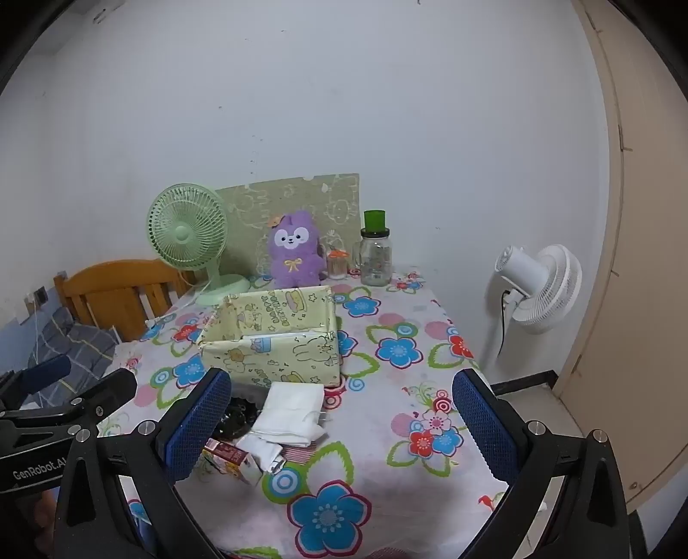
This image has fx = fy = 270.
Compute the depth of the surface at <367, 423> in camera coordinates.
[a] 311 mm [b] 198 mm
a
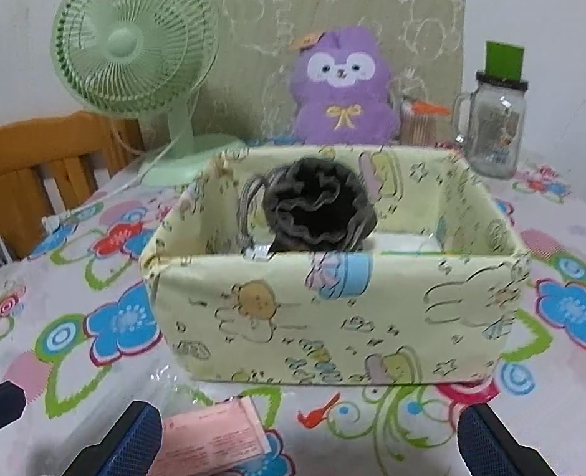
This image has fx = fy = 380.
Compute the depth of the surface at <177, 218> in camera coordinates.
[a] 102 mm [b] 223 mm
b
